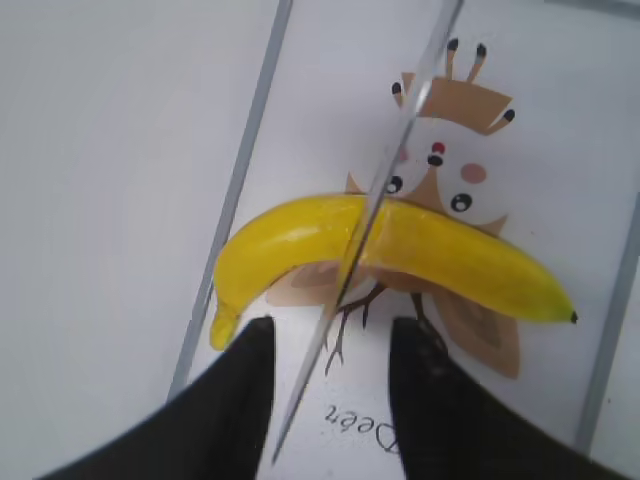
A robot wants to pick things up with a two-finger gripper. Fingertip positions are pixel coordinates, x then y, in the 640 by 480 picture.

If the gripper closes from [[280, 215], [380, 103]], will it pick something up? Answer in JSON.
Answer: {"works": false, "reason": "finger_hits_object"}

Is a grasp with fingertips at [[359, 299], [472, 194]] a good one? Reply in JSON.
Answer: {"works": true}

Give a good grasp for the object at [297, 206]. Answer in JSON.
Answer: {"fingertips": [[366, 178], [378, 289]]}

